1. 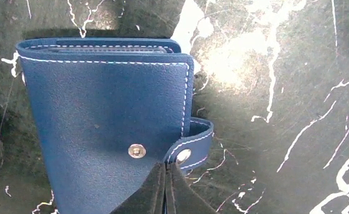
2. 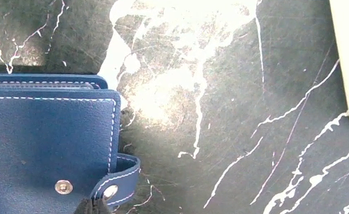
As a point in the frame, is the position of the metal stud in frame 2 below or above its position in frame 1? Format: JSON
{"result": "below"}
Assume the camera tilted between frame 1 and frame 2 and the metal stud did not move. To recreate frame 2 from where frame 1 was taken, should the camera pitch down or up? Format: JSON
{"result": "up"}
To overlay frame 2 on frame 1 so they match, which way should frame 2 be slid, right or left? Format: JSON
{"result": "right"}
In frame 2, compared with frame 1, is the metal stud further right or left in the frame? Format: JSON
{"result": "left"}
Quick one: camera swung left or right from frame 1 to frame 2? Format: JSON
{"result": "right"}
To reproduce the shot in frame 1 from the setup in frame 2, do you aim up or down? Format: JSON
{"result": "down"}
